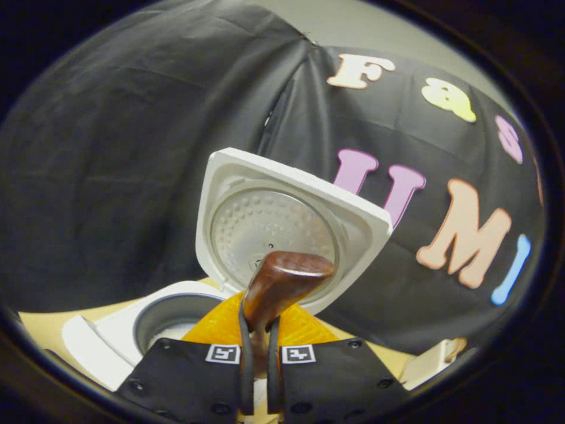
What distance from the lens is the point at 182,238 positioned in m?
0.725

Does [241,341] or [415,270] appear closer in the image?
[241,341]

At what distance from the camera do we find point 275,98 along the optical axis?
1.980 feet

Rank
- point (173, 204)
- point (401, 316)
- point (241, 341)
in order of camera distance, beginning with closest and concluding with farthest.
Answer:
1. point (241, 341)
2. point (401, 316)
3. point (173, 204)

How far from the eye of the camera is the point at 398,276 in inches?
20.11

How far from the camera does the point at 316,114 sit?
0.593 metres

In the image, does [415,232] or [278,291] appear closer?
[278,291]

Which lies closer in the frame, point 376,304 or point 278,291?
point 278,291

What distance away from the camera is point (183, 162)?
0.644 m

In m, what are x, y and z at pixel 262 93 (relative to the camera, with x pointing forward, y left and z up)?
(0.570, 0.060, 0.498)

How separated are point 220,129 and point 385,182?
2.068 ft

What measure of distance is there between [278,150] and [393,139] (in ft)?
1.414

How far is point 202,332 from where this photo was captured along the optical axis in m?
0.073

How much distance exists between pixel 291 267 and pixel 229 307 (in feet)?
0.207

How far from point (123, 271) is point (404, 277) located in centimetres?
109.5

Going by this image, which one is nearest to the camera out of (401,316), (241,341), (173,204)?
(241,341)

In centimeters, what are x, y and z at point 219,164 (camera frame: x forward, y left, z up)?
(22.8, 8.0, 7.1)

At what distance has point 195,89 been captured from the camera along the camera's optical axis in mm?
528

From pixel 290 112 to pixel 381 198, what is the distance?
473 mm

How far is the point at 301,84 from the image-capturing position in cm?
55.1

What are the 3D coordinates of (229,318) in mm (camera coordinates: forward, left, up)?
(90, 28, -70)

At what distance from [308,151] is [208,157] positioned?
38.4 centimetres

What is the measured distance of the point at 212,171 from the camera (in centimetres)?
23.5
